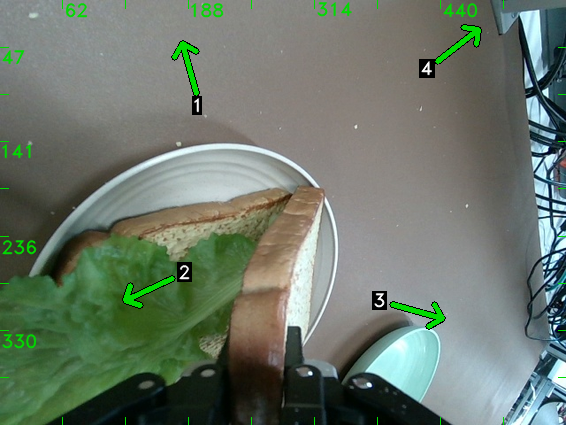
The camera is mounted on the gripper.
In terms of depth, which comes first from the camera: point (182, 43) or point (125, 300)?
Point (125, 300).
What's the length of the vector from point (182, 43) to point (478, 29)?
About 29 centimetres.
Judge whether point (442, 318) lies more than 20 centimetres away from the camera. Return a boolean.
True
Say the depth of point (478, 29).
About 32 centimetres.
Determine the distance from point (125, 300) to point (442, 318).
About 47 centimetres.
